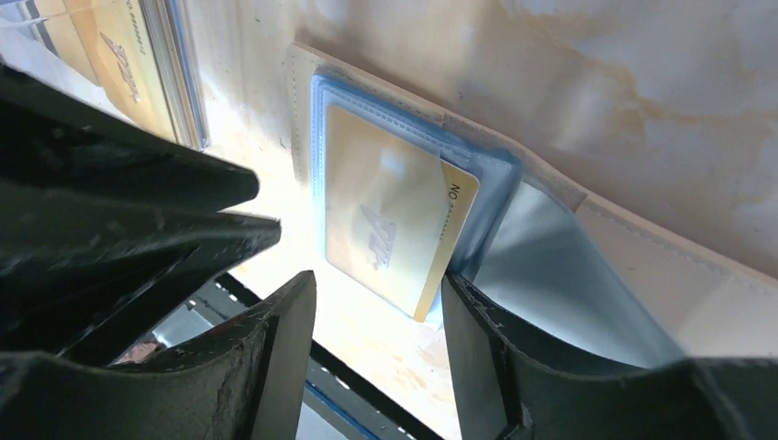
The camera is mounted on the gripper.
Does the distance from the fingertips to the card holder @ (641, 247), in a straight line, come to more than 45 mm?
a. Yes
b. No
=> a.
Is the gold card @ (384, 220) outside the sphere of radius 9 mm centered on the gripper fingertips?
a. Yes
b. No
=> a.
